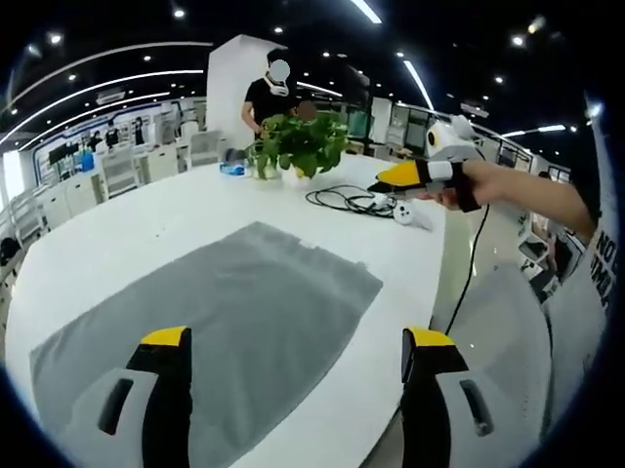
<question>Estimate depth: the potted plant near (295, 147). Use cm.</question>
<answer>65.2 centimetres.</answer>
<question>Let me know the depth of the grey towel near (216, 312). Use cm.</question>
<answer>28.0 centimetres.</answer>
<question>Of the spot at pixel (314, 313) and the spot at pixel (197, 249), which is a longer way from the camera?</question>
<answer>The spot at pixel (197, 249).</answer>
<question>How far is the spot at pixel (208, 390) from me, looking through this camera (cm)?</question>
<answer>17.6 centimetres.</answer>
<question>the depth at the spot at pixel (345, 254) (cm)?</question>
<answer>43.7 centimetres.</answer>
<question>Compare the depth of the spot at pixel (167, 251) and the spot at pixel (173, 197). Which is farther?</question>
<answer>The spot at pixel (173, 197).</answer>
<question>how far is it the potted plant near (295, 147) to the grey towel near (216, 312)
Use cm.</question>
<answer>56.8 centimetres.</answer>
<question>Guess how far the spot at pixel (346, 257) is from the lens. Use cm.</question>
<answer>42.7 centimetres.</answer>
